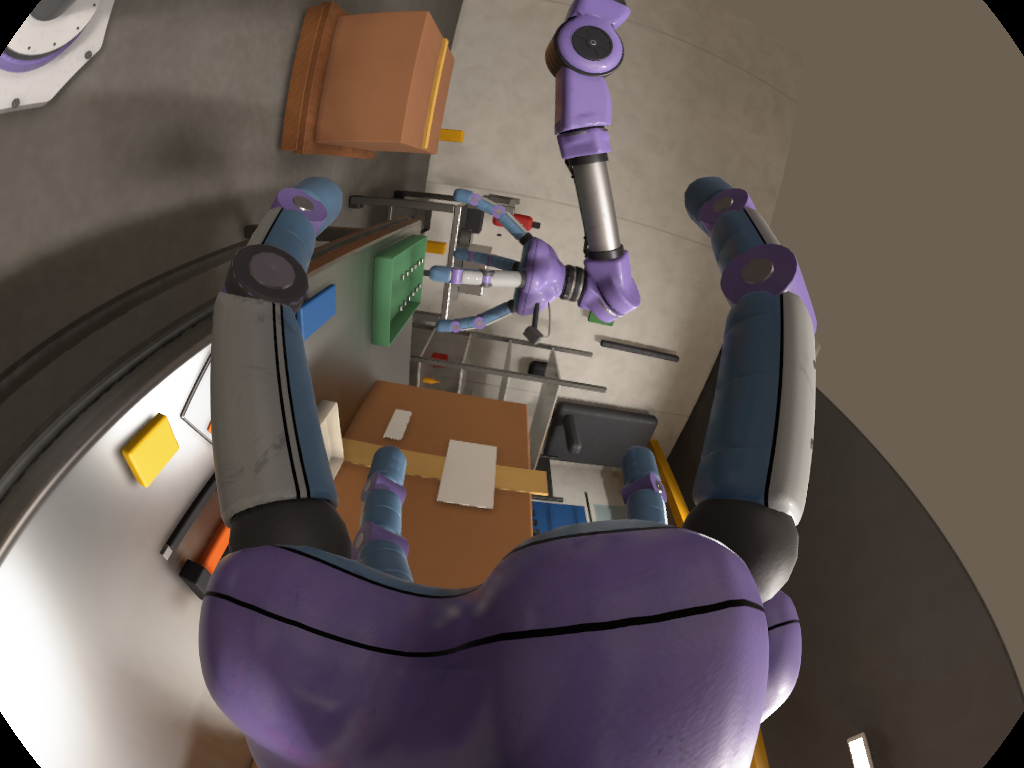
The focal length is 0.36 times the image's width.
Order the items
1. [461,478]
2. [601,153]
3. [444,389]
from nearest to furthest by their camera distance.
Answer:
[601,153] → [461,478] → [444,389]

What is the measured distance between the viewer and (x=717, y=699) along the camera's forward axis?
1.9 centimetres

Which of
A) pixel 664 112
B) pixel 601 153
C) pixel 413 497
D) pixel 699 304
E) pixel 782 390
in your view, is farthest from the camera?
pixel 699 304

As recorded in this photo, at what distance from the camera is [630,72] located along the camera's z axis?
11.372ft

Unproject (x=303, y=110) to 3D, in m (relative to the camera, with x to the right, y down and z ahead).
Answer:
(-0.985, -1.292, 1.191)

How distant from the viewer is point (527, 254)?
523mm

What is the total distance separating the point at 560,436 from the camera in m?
6.062

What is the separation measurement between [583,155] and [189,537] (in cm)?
75.0

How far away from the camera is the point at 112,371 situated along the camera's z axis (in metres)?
0.229

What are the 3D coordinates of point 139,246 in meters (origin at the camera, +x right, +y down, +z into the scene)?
(-1.210, -0.447, 0.684)

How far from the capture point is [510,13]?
3.056m

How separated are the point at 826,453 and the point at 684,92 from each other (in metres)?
4.989

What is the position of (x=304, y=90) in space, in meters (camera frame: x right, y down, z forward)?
(-0.977, -1.382, 1.133)

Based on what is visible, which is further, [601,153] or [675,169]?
[675,169]

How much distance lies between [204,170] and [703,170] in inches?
218.48

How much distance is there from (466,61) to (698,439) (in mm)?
6921

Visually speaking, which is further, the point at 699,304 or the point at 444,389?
the point at 444,389

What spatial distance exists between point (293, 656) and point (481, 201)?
1.887 feet

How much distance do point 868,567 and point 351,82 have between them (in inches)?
212.99

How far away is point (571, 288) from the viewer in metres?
0.559

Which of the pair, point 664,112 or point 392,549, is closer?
point 392,549

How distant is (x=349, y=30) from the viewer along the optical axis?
1.047 metres

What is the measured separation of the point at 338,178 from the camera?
2.016m
